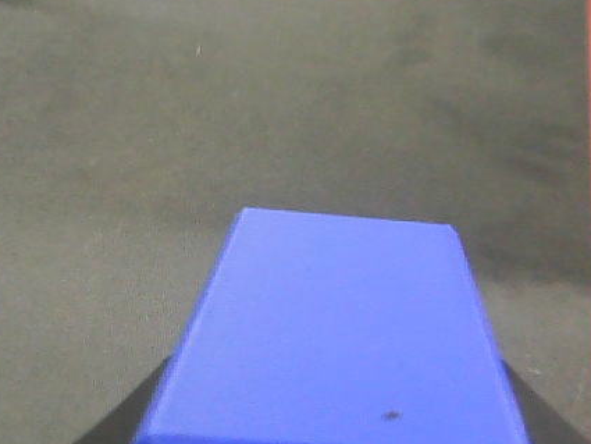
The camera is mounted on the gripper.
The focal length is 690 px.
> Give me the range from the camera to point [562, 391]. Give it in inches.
20.6
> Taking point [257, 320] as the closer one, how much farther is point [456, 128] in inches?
24.9
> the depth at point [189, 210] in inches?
25.8
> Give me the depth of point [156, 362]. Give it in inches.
21.4
